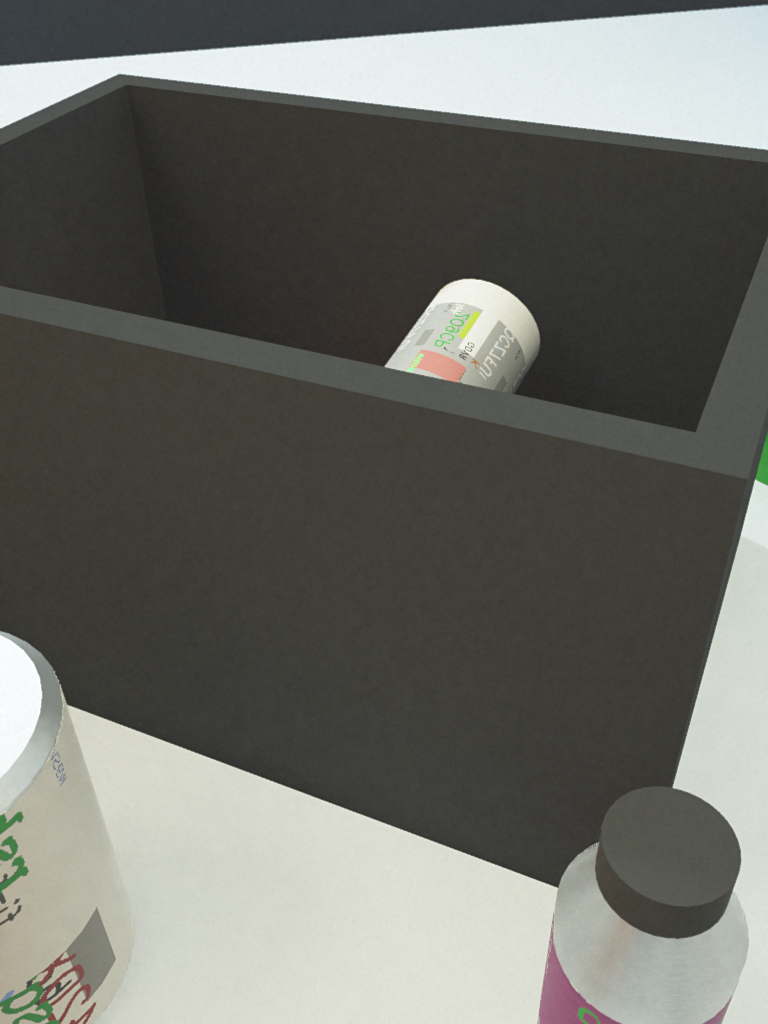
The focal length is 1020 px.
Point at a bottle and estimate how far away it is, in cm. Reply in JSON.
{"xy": [648, 918], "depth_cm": 21.8}
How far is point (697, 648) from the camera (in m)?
0.242
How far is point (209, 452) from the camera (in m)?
0.273
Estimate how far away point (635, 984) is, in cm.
22.6
